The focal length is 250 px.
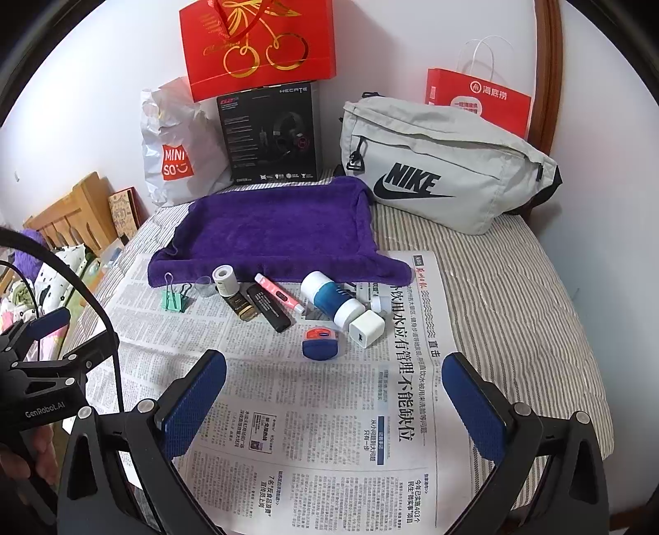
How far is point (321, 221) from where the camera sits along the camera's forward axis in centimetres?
42.6

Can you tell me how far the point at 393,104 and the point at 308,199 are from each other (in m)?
0.24

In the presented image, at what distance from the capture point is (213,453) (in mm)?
182

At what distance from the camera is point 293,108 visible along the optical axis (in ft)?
1.38

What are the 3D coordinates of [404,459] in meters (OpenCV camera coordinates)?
(0.063, 0.164, 0.182)

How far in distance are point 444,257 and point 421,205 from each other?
0.350 feet

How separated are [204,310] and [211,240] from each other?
15.5 cm

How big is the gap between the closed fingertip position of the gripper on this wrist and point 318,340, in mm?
123

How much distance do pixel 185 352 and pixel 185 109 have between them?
1.544ft

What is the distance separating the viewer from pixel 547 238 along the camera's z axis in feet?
1.60

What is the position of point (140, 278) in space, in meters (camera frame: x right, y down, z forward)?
(-0.349, -0.001, 0.355)

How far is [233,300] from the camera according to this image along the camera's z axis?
1.007 ft

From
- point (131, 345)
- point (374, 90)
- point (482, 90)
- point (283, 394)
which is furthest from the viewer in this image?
point (374, 90)

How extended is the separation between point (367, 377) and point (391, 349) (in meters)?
0.04

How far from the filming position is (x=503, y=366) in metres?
0.23

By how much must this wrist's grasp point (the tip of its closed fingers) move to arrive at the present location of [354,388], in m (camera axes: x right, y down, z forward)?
(0.018, 0.071, 0.103)

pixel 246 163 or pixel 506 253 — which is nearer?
pixel 506 253

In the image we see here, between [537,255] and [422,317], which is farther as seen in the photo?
[537,255]

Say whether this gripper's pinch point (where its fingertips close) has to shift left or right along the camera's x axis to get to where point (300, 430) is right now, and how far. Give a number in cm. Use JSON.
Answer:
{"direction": "left", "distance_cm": 3.3}

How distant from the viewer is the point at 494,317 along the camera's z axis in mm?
283

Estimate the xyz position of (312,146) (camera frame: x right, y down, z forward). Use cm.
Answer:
(-4.8, -28.3, 48.6)

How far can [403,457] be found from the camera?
18.3cm

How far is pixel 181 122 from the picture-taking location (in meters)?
0.37

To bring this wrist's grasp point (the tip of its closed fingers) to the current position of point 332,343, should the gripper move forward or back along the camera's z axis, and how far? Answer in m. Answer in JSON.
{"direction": "forward", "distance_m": 0.120}

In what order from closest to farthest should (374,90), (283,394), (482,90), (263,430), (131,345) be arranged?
(263,430) → (283,394) → (131,345) → (482,90) → (374,90)

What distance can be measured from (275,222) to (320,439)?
13.84 inches

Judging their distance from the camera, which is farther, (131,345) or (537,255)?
(537,255)
